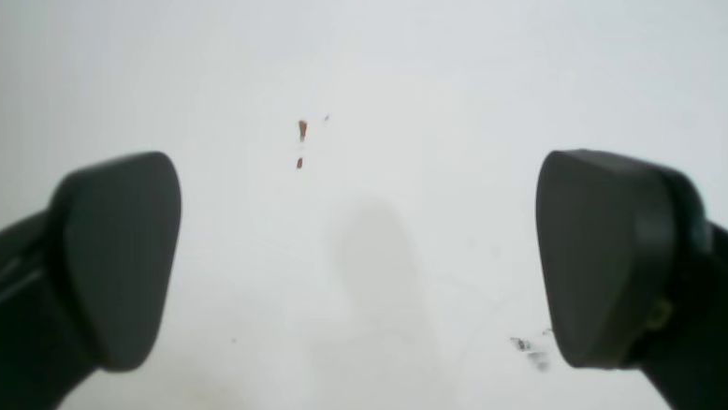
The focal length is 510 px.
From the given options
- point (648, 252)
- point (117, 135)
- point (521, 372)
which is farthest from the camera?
point (117, 135)

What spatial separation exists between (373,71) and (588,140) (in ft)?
0.309

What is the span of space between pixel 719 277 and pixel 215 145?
0.639 feet

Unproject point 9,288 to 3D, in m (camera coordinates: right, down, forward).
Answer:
(-0.044, 0.011, 0.064)

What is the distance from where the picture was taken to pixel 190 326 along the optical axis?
0.190 metres

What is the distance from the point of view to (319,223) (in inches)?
7.85

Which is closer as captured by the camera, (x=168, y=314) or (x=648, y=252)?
(x=648, y=252)

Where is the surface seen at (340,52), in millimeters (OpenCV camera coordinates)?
(-11, -69, 232)

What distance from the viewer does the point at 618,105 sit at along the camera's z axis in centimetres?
20.2

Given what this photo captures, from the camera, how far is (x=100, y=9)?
263mm

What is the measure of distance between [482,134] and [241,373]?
0.130 metres

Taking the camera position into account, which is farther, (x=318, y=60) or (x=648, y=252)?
(x=318, y=60)

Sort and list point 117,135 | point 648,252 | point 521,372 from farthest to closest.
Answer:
1. point 117,135
2. point 521,372
3. point 648,252

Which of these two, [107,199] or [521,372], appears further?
[521,372]

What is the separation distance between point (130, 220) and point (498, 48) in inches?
7.17

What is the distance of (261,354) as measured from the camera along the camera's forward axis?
182mm

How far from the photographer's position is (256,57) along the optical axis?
238 millimetres

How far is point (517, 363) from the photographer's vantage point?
169mm

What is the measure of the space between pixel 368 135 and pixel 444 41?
0.058 meters

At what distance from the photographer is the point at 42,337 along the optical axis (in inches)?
2.72

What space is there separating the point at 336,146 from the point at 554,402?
0.412 feet

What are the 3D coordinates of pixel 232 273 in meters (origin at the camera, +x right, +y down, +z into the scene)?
(-0.050, 0.027, 0.196)

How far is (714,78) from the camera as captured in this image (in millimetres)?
201
